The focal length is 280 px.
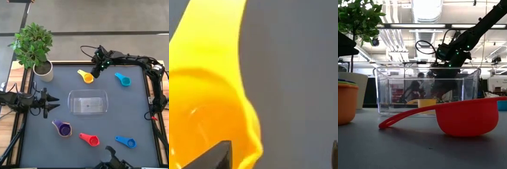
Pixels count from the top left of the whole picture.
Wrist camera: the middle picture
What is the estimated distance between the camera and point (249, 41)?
181 mm

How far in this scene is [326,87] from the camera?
6.32 inches

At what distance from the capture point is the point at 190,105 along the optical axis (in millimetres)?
152

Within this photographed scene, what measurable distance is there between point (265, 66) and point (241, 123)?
0.049m

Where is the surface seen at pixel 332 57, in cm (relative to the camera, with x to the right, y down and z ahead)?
(4.6, -1.6, 16.4)

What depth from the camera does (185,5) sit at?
202 millimetres

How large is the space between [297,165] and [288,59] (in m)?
0.063

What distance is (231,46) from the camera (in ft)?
0.470

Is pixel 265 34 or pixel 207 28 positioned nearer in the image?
pixel 207 28

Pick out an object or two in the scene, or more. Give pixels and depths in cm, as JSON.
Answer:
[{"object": "yellow cup", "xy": [190, 122], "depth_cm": 15.6}]

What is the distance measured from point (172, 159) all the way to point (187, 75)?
4.9 centimetres

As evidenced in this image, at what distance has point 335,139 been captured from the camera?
5.97 inches

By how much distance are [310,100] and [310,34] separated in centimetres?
4.0

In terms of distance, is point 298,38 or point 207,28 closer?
point 207,28

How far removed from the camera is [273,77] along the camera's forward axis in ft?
0.559

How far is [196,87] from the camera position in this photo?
146 mm

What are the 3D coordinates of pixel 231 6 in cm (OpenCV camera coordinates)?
(-1.1, -4.1, 15.3)
